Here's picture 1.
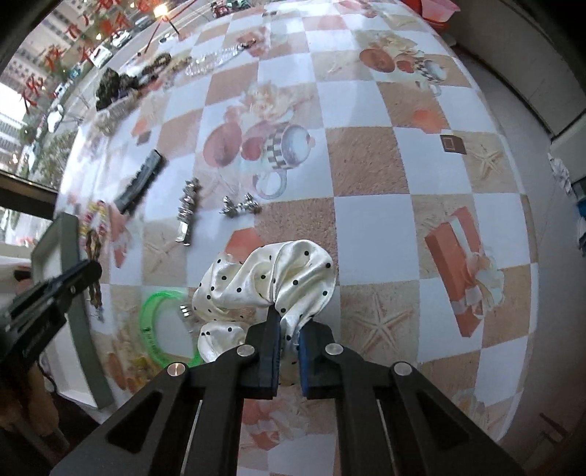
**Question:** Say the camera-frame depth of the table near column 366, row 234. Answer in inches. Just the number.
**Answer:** 6.3

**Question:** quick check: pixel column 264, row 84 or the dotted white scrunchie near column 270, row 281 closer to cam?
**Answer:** dotted white scrunchie near column 270, row 281

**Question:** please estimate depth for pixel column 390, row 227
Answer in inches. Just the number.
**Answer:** 6.2

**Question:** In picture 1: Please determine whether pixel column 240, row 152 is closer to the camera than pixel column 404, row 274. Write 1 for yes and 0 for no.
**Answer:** 0

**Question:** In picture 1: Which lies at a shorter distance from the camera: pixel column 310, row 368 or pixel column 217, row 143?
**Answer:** pixel column 310, row 368

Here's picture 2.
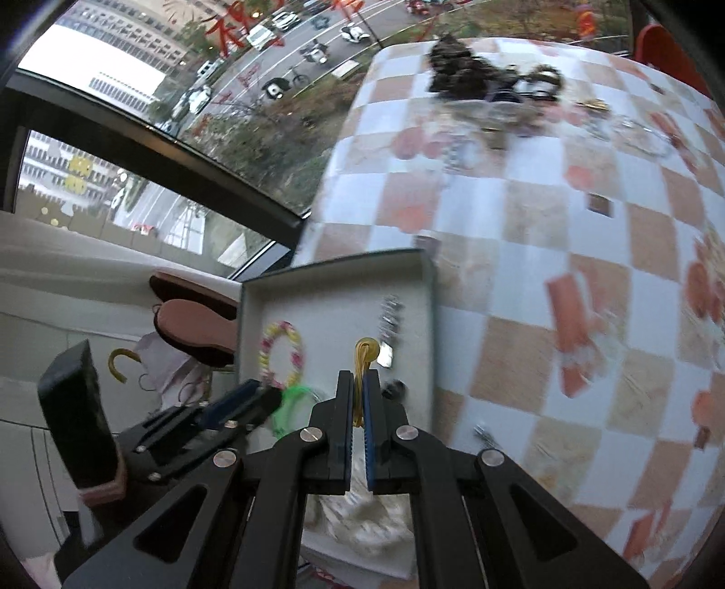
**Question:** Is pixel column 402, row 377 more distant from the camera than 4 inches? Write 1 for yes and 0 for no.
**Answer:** 1

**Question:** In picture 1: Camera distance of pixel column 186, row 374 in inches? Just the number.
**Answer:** 2.5

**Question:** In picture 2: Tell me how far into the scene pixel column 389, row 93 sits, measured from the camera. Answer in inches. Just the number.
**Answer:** 11.9

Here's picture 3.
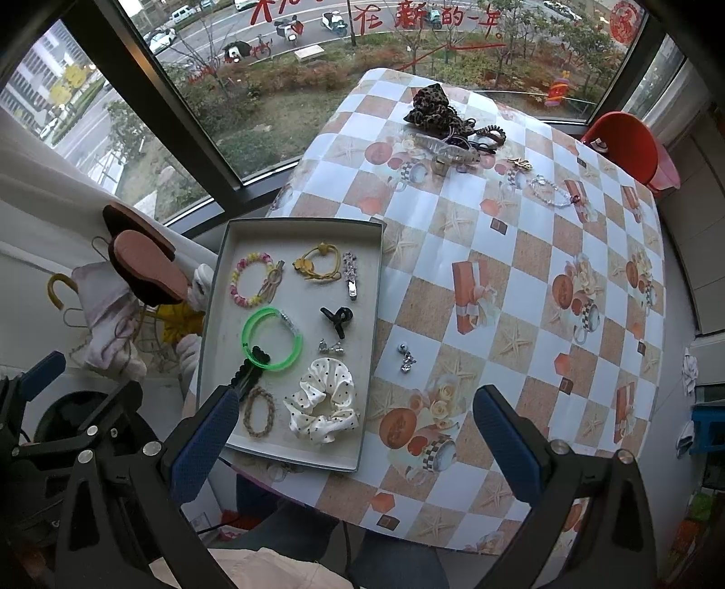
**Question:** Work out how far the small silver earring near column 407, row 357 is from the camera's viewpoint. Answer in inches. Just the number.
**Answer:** 12.9

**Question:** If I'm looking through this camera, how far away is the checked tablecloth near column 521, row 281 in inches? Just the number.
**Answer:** 13.1

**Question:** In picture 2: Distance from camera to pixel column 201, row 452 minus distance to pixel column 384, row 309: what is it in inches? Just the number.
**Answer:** -4.7

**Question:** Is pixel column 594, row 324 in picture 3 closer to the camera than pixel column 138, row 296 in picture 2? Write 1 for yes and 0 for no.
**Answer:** 1

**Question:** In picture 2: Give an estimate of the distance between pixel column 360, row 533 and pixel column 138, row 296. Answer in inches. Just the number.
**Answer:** 27.3

